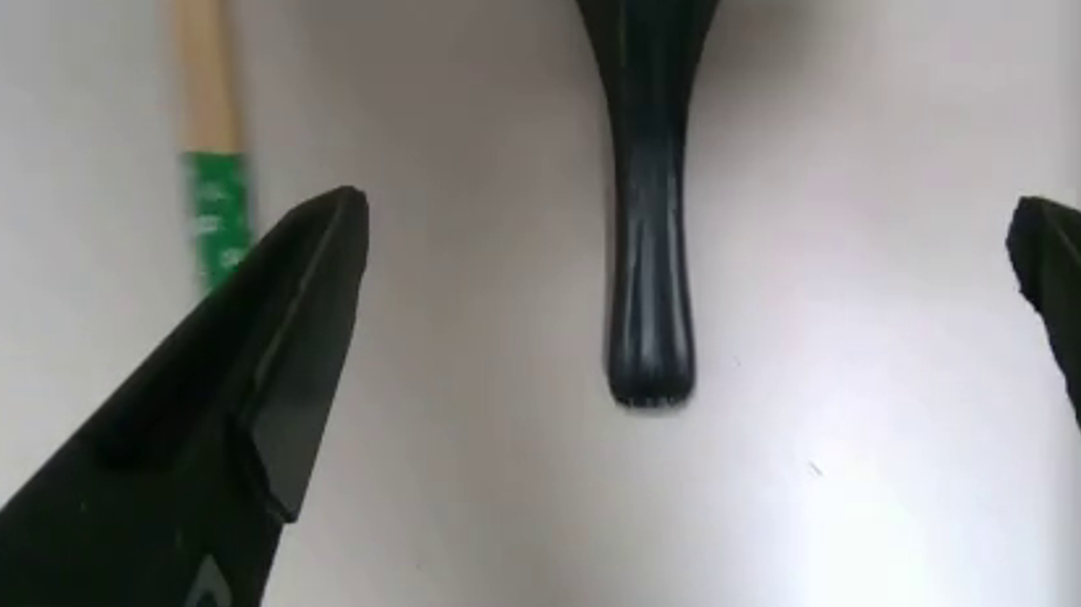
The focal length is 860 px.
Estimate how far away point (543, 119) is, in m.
0.20
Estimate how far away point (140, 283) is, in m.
0.21
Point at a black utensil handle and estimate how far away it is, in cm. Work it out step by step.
Position in the image: (650, 328)
Opposite edges: (616, 181), (681, 181)
Apparent span = 681 - 616 = 65 px
Actual span ≈ 1.5 cm
Depth = focal length · actual span / apparent span = 860 · 1.5 / 65 = 19.8 cm
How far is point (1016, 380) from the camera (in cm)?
21.9
